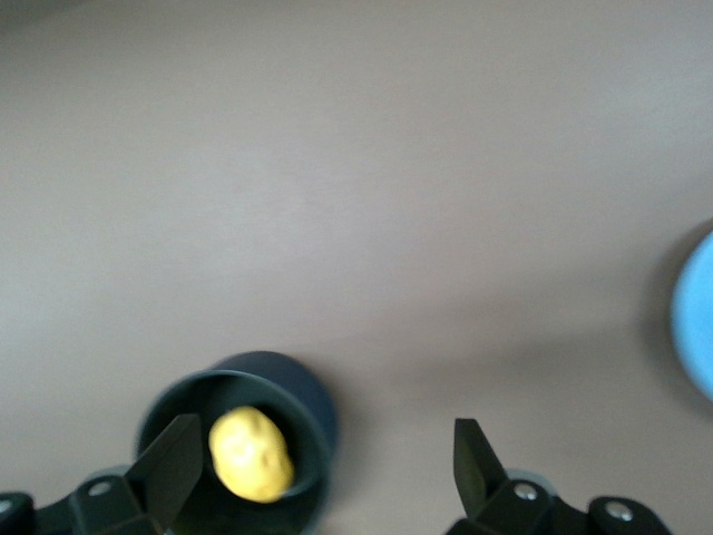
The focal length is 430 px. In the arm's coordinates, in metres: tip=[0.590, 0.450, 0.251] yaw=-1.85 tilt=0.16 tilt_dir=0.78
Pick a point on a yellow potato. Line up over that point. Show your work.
Yellow potato: at (253, 467)
Where the gripper would land: (382, 319)
Error right in the picture ≈ -0.110 m
Error up in the picture ≈ -0.122 m
Picture right, in the arm's axes = (cos(yaw), sin(yaw)) = (cos(-1.85), sin(-1.85)) = (-0.276, -0.961)
Picture up, in the arm's axes = (-sin(yaw), cos(yaw)) = (0.961, -0.276)
Move = error right * picture right + error up * picture up = -0.110 * (-0.276, -0.961) + (-0.122) * (0.961, -0.276) = (-0.087, 0.139) m
Goal = tip + move = (0.590, 0.450) + (-0.087, 0.139) = (0.503, 0.589) m
Length of the move = sqrt((-0.087)^2 + 0.139^2) = 0.164 m
Already lined up (within 0.02 m)? 0.164 >= 0.02, so no
